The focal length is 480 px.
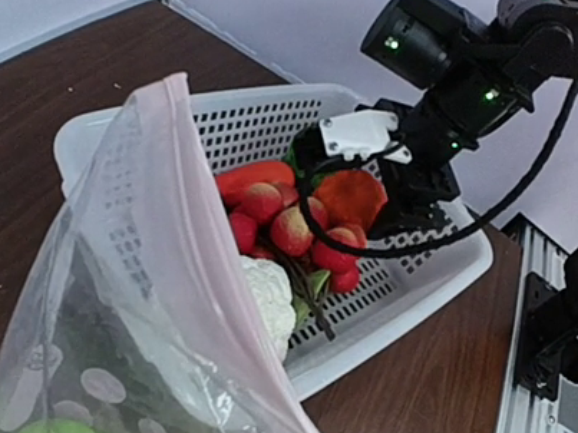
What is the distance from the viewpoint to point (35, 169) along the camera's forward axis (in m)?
0.429

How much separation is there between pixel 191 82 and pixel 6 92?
23.4cm

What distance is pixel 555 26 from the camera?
271 millimetres

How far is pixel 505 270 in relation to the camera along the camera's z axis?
0.616 m

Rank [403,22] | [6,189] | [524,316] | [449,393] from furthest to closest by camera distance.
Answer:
[524,316] → [449,393] → [6,189] → [403,22]

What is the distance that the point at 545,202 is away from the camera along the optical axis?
68.4cm

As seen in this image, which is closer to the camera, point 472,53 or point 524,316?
point 472,53

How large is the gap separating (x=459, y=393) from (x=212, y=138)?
0.355 m

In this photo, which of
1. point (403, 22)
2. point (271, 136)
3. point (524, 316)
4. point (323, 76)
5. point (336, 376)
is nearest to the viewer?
point (336, 376)

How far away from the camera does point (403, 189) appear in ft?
1.290

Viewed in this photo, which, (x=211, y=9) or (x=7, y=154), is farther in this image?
(x=211, y=9)

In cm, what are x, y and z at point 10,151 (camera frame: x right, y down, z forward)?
(-28.0, -6.7, 43.0)

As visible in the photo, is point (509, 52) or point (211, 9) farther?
point (211, 9)

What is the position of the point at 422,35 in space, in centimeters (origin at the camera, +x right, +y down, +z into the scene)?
(9.4, -13.2, 32.3)

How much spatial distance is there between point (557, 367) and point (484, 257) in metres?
0.226

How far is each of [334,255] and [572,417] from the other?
38.6 cm

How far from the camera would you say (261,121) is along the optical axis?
48.6cm

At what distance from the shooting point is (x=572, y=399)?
0.505 m

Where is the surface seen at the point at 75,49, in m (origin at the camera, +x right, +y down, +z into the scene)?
(-0.280, -0.216, 0.562)

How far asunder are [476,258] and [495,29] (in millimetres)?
218

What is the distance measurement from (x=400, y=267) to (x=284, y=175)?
161 millimetres

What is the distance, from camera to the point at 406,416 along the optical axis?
0.413 meters

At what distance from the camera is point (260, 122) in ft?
1.575
